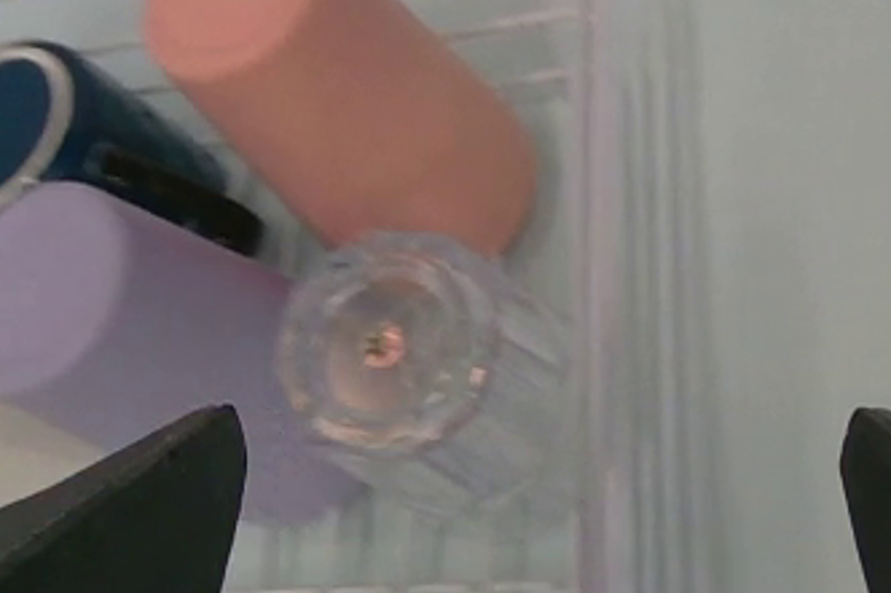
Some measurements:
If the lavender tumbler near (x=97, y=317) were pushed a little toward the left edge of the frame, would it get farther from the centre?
yes
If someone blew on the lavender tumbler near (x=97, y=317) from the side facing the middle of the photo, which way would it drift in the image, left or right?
left
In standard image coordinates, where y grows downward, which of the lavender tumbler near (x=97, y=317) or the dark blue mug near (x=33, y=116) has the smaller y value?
the dark blue mug
